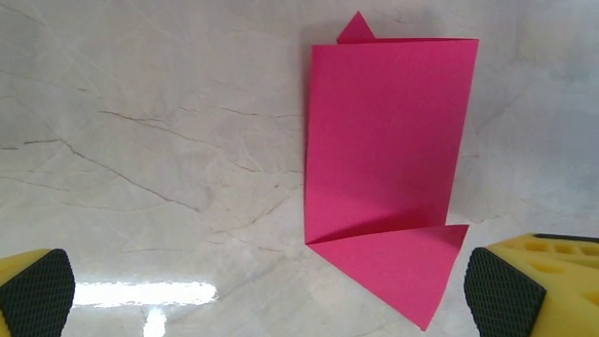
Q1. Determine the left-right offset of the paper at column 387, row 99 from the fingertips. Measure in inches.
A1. My estimate is 2.4 in right.

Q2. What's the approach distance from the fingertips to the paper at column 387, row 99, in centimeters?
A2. Roughly 11.6 cm.

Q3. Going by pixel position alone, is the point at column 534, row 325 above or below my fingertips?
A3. The point at column 534, row 325 appears below the fingertips in the photo.

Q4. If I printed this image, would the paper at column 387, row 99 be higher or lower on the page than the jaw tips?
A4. The paper at column 387, row 99 is higher in the image.

